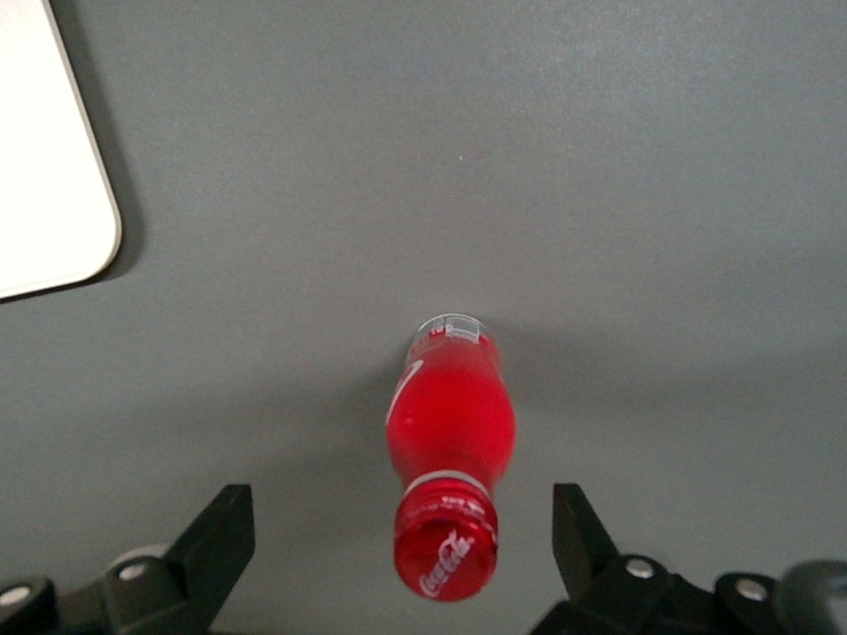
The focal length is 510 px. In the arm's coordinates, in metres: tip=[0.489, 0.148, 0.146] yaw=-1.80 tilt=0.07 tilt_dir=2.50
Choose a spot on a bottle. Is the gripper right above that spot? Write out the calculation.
Bottle: at (449, 451)
Spot straight below the gripper: (397, 493)
Error right in the image: about 0.015 m
Error up in the image: about 0.013 m
Image right, in the arm's axes = (cos(yaw), sin(yaw)) = (cos(-1.80), sin(-1.80)) = (-0.227, -0.974)
Image up, in the arm's axes = (-sin(yaw), cos(yaw)) = (0.974, -0.227)
Move = error right * image right + error up * image up = 0.015 * (-0.227, -0.974) + 0.013 * (0.974, -0.227) = (0.009, -0.018) m
Goal = tip + move = (0.489, 0.148) + (0.009, -0.018) = (0.498, 0.130) m
Length of the move = sqrt(0.009^2 + (-0.018)^2) = 0.02012 m
Lined up (within 0.02 m)? 0.02012 >= 0.02, so no
